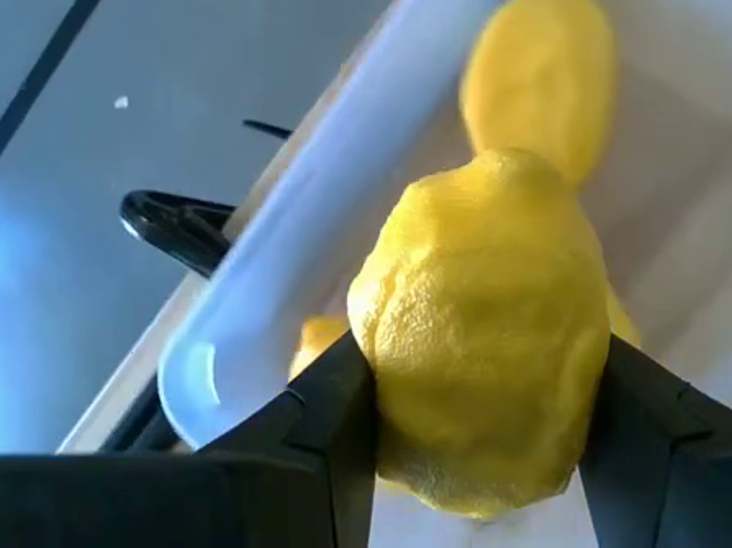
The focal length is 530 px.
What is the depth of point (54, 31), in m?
1.43
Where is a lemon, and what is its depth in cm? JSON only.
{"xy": [482, 352], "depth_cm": 8.0}
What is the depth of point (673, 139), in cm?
18.0
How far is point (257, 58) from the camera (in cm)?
118.7
